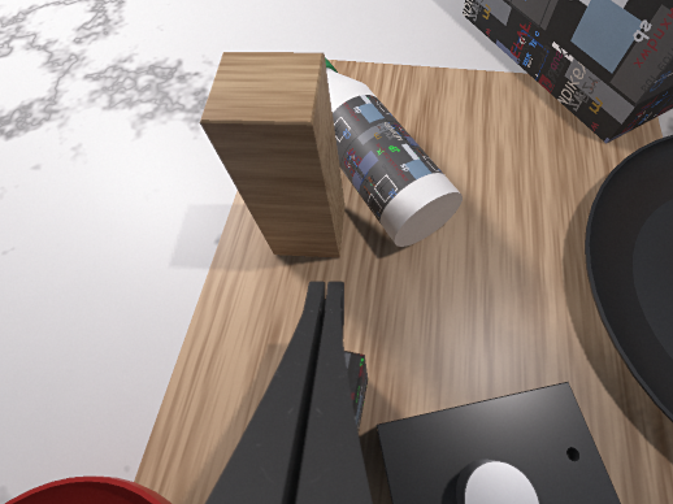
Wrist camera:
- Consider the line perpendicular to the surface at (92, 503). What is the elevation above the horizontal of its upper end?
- 32°
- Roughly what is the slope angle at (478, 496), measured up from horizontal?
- 0°
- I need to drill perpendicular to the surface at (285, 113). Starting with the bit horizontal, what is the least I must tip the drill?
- 90°
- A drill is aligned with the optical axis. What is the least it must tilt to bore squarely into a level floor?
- 24°
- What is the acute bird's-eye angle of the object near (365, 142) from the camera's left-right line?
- 60°
